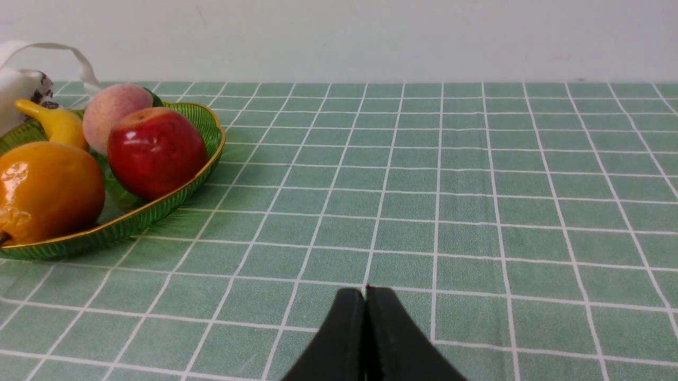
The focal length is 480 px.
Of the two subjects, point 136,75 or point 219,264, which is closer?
point 219,264

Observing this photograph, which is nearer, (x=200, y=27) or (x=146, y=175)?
(x=146, y=175)

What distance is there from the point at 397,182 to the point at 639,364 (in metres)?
0.227

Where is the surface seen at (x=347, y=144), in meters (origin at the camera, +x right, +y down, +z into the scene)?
(-0.001, -0.057, 0.493)

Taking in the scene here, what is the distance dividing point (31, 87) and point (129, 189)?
22.2cm

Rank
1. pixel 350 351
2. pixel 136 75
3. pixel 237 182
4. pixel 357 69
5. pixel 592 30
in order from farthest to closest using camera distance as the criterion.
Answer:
pixel 136 75 → pixel 357 69 → pixel 592 30 → pixel 237 182 → pixel 350 351

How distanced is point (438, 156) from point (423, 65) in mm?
182

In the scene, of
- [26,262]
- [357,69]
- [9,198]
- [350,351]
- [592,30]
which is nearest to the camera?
[350,351]

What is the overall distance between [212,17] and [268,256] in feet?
1.244

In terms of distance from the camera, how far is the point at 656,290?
1.017 feet

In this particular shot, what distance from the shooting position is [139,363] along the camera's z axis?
29.4cm

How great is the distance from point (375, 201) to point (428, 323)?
13.3 centimetres

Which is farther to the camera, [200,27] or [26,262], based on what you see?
[200,27]

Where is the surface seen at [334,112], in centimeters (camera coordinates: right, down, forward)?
(-1.7, -10.0, 55.3)

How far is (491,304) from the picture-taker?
12.22 inches

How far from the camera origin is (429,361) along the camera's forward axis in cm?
8.1

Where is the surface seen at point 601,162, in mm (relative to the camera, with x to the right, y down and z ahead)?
(226, -33, 432)

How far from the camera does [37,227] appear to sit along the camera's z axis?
342mm

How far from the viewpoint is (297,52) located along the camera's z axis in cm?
61.2

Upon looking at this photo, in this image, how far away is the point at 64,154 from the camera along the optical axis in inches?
14.48

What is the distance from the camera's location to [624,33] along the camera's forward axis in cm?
53.2

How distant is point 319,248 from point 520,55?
36.5 centimetres

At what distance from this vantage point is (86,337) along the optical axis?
31.3cm
